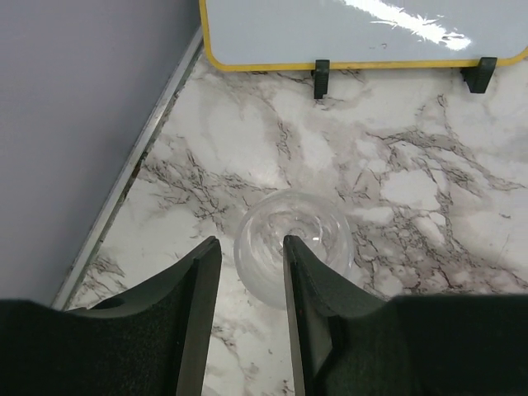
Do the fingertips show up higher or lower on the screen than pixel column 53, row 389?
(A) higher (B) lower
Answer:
A
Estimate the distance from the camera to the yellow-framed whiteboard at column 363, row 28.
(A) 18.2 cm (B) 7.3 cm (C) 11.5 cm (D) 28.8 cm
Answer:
D
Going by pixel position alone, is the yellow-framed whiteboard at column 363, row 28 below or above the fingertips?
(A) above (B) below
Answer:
A
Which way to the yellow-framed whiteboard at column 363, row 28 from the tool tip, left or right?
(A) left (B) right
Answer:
B
